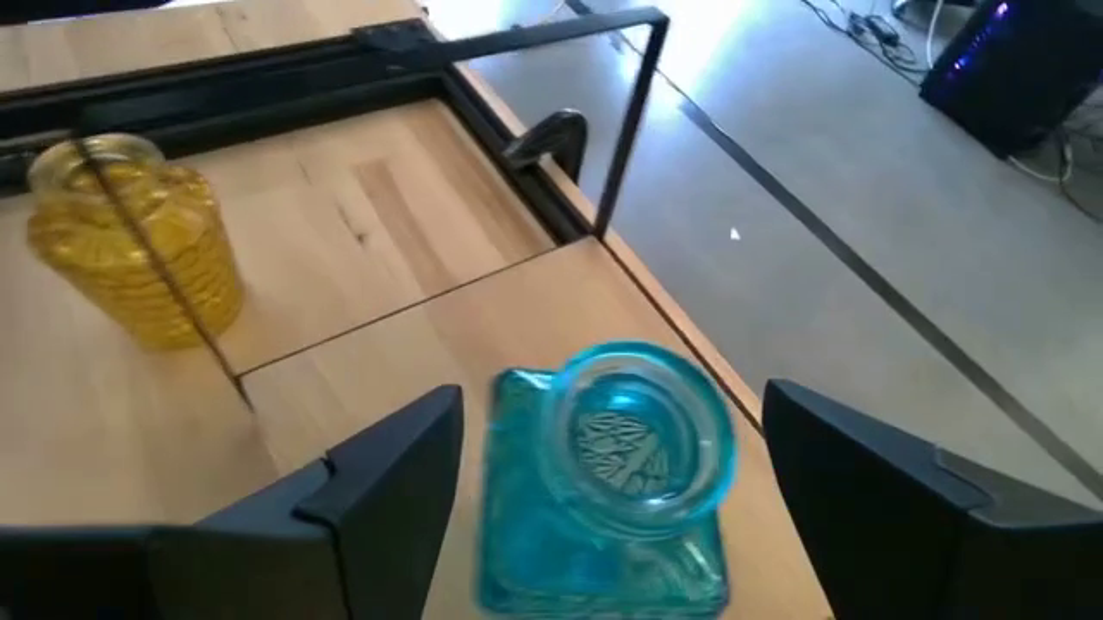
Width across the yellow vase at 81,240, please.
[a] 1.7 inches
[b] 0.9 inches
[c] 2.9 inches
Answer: [c] 2.9 inches
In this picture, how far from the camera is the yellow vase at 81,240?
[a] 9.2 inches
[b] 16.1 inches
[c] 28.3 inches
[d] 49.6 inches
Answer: [a] 9.2 inches
